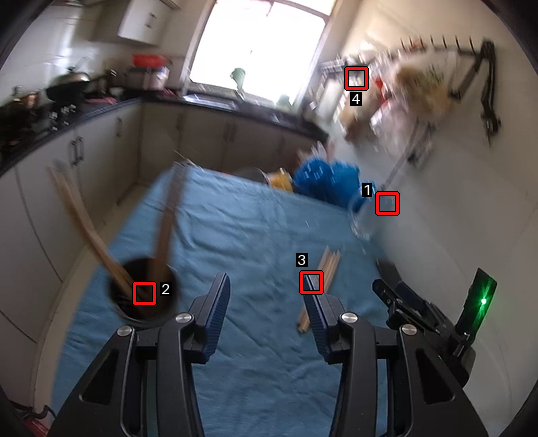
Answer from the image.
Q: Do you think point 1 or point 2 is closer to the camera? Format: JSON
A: {"estimate": "point 2"}
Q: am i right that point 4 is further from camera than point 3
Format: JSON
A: {"estimate": true}
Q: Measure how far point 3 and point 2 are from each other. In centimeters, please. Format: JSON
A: {"estimate_cm": 19.2}
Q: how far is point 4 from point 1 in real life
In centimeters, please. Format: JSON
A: {"estimate_cm": 108.6}
